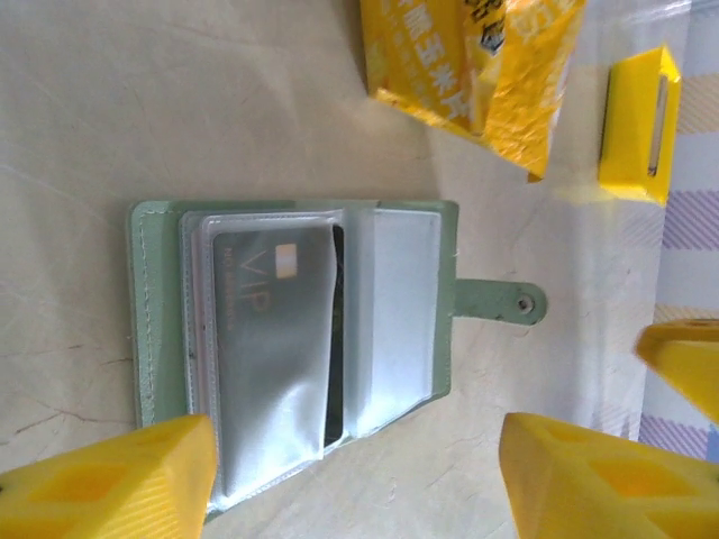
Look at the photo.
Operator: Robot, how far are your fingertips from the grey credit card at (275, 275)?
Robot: Approximately 67 mm.
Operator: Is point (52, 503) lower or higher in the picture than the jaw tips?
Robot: Lower.
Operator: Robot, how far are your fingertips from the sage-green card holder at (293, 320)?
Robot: Approximately 66 mm.
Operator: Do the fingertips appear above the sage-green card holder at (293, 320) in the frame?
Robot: No.
